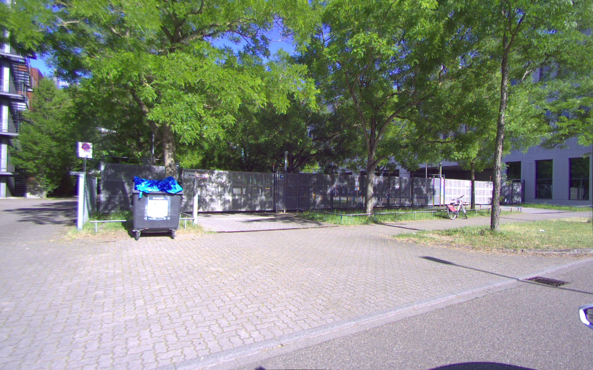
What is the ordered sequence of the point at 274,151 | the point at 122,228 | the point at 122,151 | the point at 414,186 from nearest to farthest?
1. the point at 122,228
2. the point at 122,151
3. the point at 274,151
4. the point at 414,186

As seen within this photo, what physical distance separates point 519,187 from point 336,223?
2915 centimetres

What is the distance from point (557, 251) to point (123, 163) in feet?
50.8

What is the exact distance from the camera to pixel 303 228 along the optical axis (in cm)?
1048

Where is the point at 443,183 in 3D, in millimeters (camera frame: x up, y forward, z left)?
(305, 25374, -12028)

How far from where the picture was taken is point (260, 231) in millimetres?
9575

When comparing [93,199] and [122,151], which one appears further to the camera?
[122,151]

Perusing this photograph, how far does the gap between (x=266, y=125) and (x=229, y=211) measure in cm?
635

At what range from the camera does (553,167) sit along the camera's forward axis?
29621 mm

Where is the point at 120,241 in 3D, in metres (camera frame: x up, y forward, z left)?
(-1.24, 7.17, 4.21)

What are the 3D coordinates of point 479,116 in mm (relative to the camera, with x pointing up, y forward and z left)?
(2745, 12289, -7310)

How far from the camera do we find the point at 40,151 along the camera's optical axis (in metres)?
25.4

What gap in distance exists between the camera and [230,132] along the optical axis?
1961 cm

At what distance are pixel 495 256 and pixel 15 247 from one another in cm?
1054

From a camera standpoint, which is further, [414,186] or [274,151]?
[414,186]

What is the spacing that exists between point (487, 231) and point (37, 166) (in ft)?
109

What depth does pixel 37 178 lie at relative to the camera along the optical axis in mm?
28206

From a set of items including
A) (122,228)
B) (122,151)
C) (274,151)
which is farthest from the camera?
(274,151)

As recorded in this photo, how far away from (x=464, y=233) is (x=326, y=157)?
1562 centimetres

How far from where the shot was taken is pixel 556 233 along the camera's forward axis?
9417 mm

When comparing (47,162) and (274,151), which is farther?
(47,162)

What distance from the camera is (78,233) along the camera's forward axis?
7750 millimetres

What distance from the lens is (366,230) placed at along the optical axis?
10.5m
